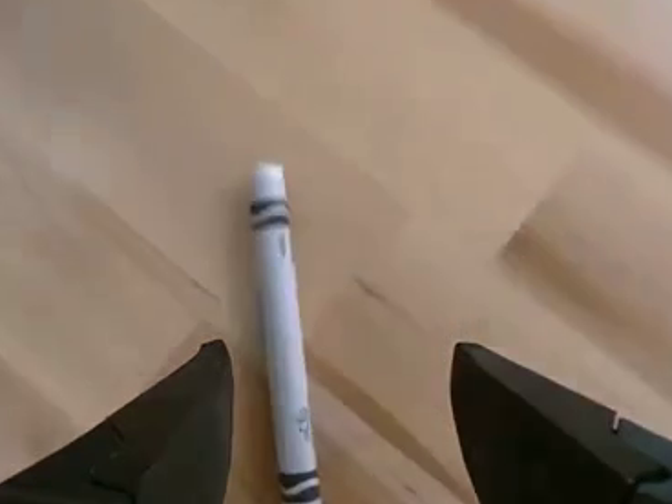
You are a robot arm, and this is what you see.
**Question:** left/right distance from the fingertips to the white crayon seen at (x=285, y=371)
Tell me briefly.
**Answer:** From here, 13mm to the left.

**Question:** Looking through the gripper camera, what's the vertical distance between the gripper's aim line and the white crayon seen at (x=285, y=371)? Tell me briefly.
**Answer:** Estimate: 15mm down.

